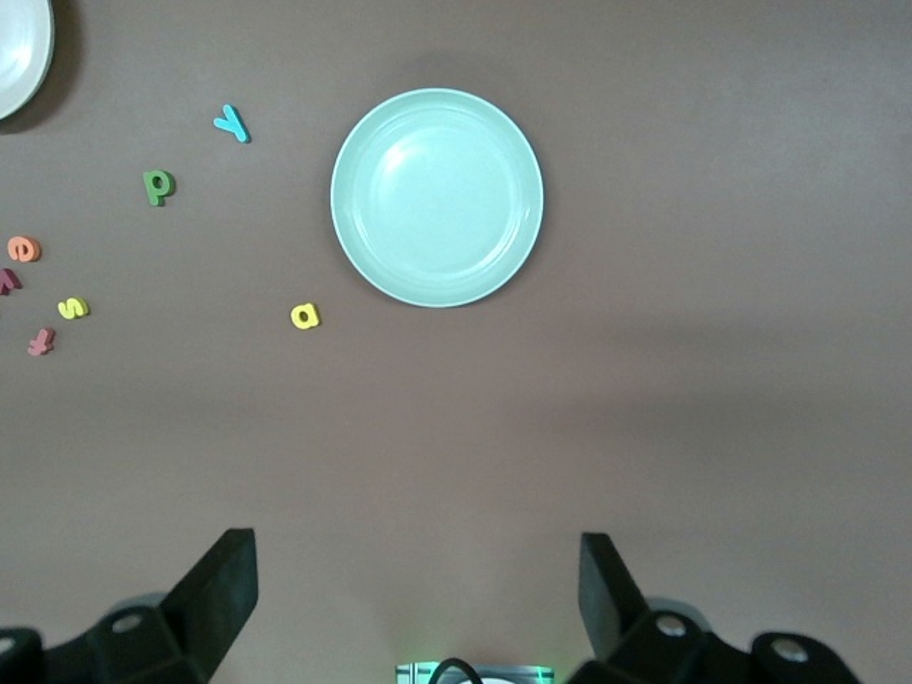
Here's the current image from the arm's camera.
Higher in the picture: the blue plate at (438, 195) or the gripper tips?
The blue plate at (438, 195).
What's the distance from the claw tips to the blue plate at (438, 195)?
42.0 cm.
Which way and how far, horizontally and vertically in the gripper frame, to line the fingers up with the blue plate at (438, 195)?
Left by 0.6 cm and up by 15.9 cm.
